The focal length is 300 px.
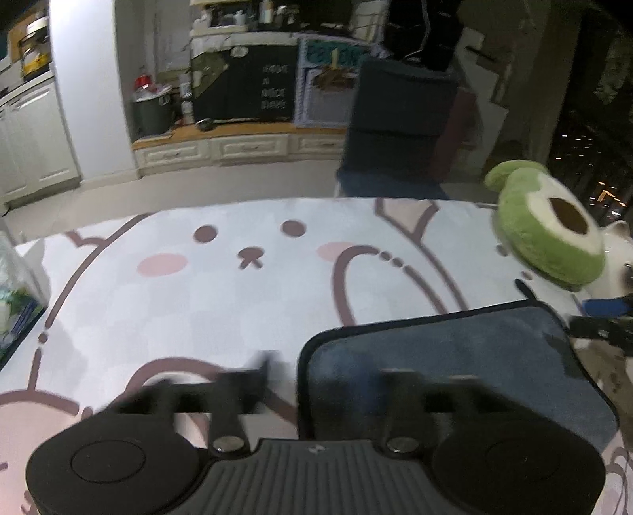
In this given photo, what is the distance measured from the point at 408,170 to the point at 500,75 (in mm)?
1450

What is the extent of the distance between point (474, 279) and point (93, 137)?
199.6 centimetres

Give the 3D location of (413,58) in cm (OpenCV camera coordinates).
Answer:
(56.3, -132.3, 124.4)

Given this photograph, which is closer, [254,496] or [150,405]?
[254,496]

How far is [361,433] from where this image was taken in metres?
0.167

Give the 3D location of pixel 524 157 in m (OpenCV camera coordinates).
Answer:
(1.978, -1.243, 2.069)

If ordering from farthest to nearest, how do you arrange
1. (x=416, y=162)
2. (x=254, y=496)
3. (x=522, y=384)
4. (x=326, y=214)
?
(x=416, y=162), (x=326, y=214), (x=522, y=384), (x=254, y=496)

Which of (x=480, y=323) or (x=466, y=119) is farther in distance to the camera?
(x=466, y=119)

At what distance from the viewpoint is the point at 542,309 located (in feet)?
0.834

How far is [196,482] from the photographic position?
47 mm

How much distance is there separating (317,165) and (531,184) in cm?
164.7

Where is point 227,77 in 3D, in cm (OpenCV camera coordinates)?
(-49.8, -119.6, 130.0)

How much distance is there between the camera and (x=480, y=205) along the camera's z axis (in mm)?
372

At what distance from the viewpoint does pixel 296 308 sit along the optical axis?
0.763 ft

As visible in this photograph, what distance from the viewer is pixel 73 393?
0.159 meters

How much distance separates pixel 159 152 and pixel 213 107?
0.425 m

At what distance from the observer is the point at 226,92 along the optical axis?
4.521ft

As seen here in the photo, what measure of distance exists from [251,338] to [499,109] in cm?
239.3

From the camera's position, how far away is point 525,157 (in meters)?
2.055

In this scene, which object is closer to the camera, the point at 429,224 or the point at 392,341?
the point at 392,341

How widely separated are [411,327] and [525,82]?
3.003 metres

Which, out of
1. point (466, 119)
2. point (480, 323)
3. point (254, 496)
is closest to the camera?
point (254, 496)

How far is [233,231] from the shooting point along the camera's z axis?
10.94 inches
